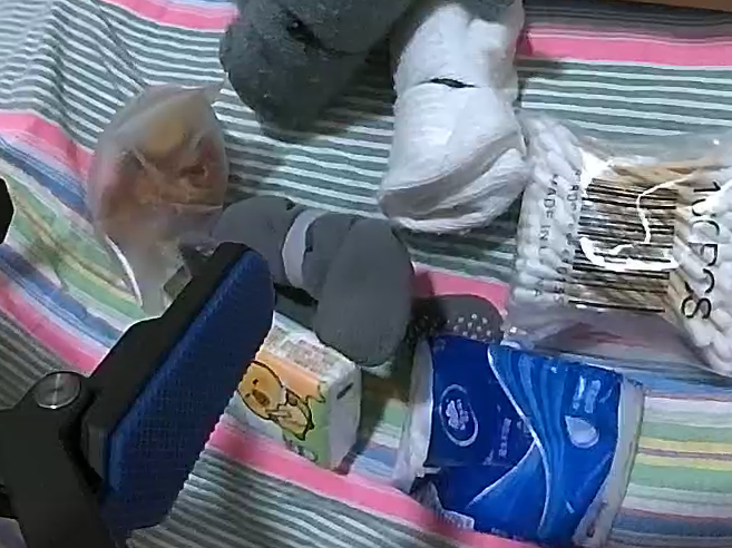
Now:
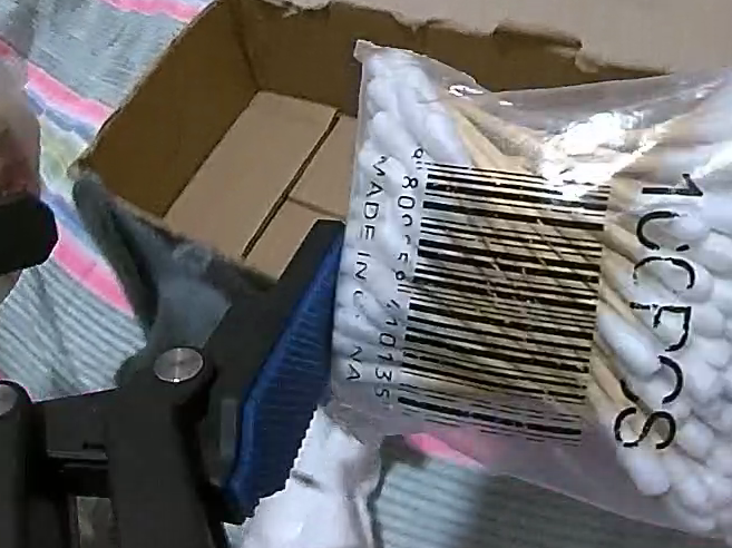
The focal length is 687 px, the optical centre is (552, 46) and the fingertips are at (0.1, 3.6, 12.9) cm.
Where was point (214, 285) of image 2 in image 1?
out of view
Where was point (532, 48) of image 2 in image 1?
out of view
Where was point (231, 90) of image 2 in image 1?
out of view
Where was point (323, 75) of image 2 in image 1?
out of view
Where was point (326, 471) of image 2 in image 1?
[472, 64]
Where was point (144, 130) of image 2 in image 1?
out of view
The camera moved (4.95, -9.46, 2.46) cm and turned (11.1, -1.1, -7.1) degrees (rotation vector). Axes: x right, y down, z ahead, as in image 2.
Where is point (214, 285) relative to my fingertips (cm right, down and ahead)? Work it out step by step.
In image 1: out of view, so can't triangulate
Estimated depth ≈ 18.4 cm
Right of the camera ≈ -10.4 cm
Down from the camera ≈ 7.4 cm
From the fingertips = (right, down, depth) - fingertips = (-10.4, 7.4, 18.4) - (0.1, 3.6, 12.9) = (-10.5, 3.8, 5.5) cm
Between the fingers? no
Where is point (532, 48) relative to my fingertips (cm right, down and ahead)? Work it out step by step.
In image 1: out of view, so can't triangulate
Estimated depth ≈ 26.5 cm
Right of the camera = (x - centre x) × depth / focal length = (532 - 552) × 26.5 / 687 = -0.8 cm
Down from the camera = (y - centre y) × depth / focal length = (48 - 46) × 26.5 / 687 = 0.1 cm
From the fingertips = (right, down, depth) - fingertips = (-0.8, 0.1, 26.5) - (0.1, 3.6, 12.9) = (-0.9, -3.5, 13.6) cm
Between the fingers? no
